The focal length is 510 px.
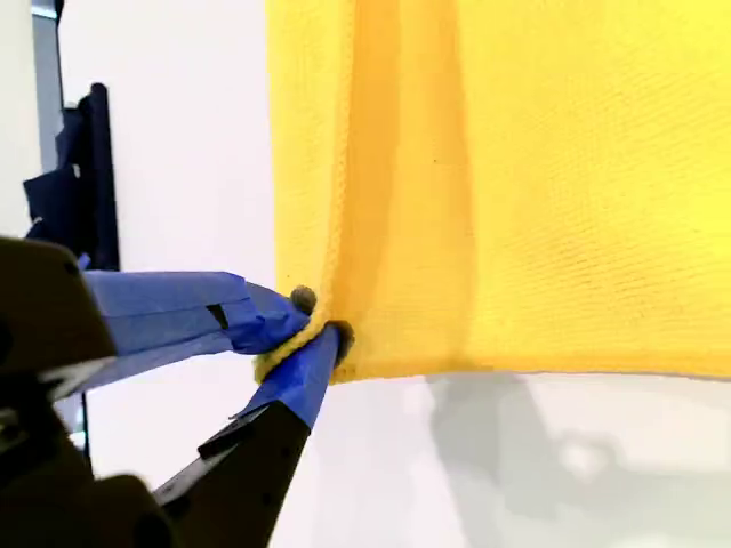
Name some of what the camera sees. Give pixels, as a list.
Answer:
- cloth (548, 171)

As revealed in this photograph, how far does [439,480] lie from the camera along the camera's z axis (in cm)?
19.1

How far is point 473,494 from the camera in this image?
7.10 inches

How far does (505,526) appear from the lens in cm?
17.1

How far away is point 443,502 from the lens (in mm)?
191
